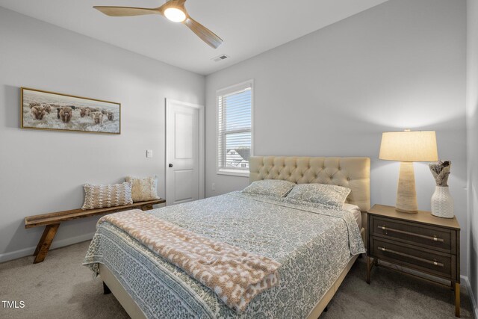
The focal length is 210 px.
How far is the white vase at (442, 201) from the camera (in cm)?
173.1
